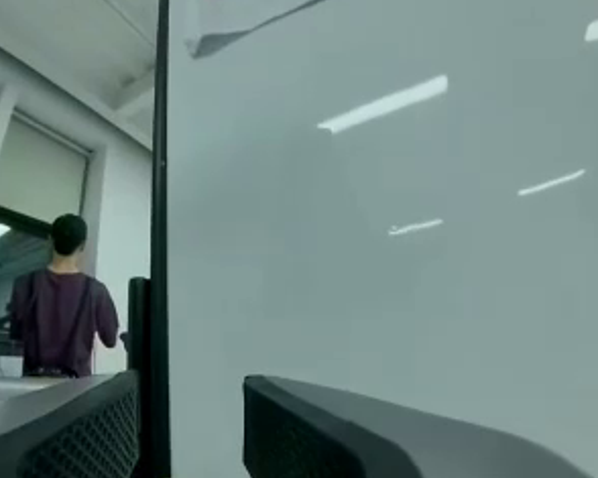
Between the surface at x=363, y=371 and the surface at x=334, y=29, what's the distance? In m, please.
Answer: approximately 0.259 metres
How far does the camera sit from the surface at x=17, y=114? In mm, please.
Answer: approximately 1303 millimetres
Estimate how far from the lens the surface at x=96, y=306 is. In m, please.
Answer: approximately 1.107 metres
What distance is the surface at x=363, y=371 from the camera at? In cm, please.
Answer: approximately 18.0 centimetres
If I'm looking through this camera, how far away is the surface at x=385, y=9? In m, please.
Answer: approximately 0.230 metres
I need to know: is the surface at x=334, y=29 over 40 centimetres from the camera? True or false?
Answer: false
